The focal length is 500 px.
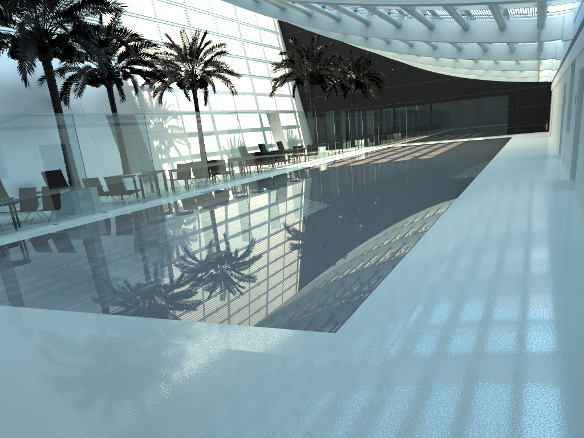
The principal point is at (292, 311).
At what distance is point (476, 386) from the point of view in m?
3.10

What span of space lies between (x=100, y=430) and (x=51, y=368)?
128cm

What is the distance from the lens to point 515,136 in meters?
34.0

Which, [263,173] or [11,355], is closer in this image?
[11,355]

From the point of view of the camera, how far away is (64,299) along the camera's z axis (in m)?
6.08

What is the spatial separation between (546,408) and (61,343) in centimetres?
393

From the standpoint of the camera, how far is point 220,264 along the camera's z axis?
23.0 feet

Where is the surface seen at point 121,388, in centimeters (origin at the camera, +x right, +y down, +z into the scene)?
(-121, 55, 354)

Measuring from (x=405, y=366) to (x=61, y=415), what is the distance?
2.32 m

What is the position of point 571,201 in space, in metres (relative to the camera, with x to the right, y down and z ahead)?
(4.90, -1.93, 8.73)

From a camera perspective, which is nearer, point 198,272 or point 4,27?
point 198,272

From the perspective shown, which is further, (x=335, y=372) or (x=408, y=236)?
(x=408, y=236)

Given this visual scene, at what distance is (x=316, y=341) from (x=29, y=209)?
10.8m

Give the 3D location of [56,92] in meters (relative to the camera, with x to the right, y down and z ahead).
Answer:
(-6.56, -6.12, 13.87)

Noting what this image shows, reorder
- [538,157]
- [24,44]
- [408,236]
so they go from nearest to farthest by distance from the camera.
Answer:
[408,236] → [24,44] → [538,157]

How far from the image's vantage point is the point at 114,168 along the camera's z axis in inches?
573

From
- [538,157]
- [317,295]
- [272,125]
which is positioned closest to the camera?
[317,295]

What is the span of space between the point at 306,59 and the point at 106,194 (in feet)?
62.3

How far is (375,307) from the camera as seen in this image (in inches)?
186

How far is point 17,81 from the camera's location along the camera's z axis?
62.4ft

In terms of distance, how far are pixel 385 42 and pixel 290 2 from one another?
25.5ft

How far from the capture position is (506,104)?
113ft

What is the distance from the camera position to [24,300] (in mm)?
6214
